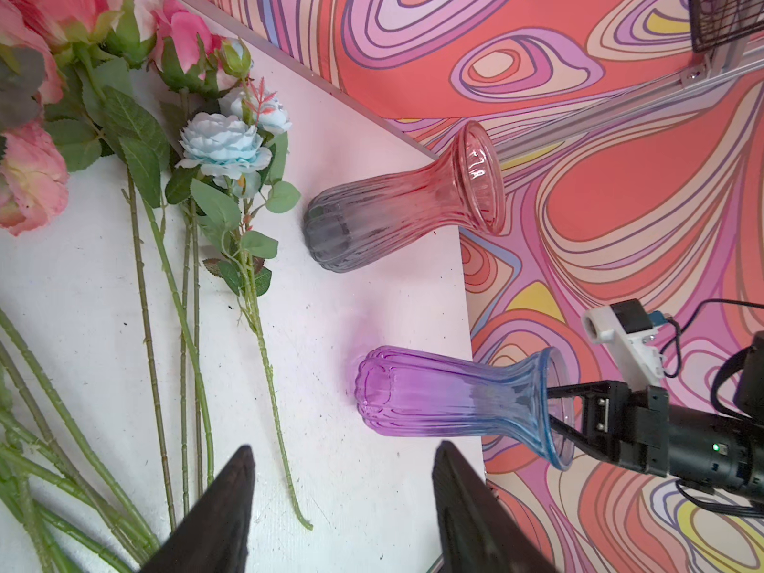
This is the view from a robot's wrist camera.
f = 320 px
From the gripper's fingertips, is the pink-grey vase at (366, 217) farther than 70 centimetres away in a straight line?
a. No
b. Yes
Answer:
a.
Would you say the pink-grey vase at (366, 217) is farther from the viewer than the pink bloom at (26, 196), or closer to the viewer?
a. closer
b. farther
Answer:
b.
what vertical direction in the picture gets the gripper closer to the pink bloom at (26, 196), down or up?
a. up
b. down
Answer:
a.
